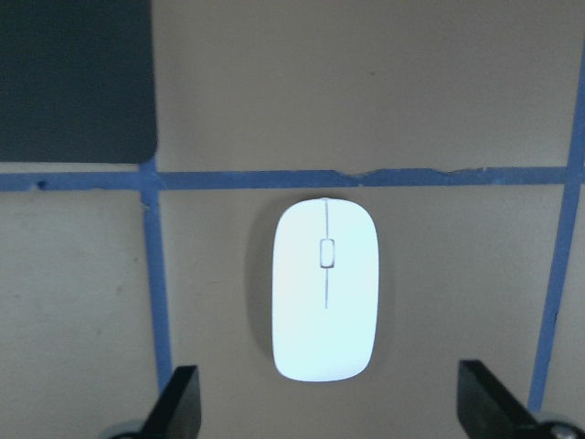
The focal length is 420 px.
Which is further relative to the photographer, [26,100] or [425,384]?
[425,384]

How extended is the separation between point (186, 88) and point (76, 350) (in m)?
0.169

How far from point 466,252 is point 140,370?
0.210 metres

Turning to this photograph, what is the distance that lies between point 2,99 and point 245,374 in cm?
20.4

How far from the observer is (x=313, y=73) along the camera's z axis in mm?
218

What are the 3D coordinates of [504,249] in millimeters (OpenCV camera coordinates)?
(121, 19, 248)

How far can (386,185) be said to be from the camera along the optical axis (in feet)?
0.771

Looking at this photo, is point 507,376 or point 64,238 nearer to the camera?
point 64,238

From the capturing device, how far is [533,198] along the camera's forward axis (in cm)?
24.1

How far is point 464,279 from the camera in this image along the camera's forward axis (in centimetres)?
25.2

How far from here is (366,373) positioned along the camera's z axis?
267mm

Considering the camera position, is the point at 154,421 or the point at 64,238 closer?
the point at 154,421

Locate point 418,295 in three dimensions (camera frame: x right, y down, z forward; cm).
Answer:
(7.2, 4.8, 25.4)

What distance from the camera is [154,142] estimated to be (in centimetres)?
22.3

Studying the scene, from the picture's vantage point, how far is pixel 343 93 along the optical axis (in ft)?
0.726

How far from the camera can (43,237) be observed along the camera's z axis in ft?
0.770

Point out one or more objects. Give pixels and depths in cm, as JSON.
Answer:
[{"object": "mouse", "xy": [325, 303], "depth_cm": 22.7}]

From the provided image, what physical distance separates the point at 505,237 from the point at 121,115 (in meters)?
0.224
